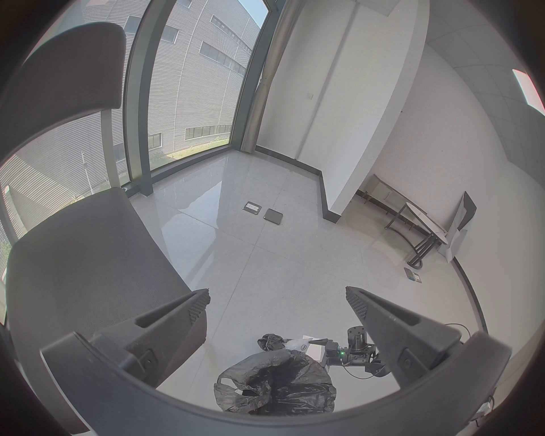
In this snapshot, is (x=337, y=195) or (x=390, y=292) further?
(x=337, y=195)

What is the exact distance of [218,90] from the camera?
116.0 centimetres

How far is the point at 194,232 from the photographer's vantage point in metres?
0.729

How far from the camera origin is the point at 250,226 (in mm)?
908

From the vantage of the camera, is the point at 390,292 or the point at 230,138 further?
the point at 230,138

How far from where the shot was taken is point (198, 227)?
2.509 feet

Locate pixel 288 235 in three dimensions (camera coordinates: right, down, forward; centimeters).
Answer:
(10.4, 11.0, 95.3)

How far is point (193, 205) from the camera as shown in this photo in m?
0.878

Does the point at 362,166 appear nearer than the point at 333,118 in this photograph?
Yes

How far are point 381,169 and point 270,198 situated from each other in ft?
6.234

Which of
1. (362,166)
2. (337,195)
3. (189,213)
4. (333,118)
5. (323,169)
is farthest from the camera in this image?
(323,169)

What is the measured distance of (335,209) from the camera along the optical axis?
1.213 m

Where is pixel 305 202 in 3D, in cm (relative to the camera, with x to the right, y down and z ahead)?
(31.9, -15.7, 138.7)

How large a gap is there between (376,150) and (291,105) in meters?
1.514

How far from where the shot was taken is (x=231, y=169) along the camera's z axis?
144.1 cm

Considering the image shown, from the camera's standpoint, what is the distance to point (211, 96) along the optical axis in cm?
111.3

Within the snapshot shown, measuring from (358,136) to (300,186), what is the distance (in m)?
0.811

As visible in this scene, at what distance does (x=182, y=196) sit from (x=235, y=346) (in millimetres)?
922

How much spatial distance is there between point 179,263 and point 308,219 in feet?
3.122

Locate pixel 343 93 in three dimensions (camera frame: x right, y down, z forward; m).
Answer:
(0.963, -1.706, 1.481)

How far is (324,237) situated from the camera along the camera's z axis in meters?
1.067

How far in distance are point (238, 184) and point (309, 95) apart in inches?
65.55

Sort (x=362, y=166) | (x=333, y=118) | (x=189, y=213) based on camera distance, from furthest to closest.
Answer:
(x=333, y=118)
(x=362, y=166)
(x=189, y=213)
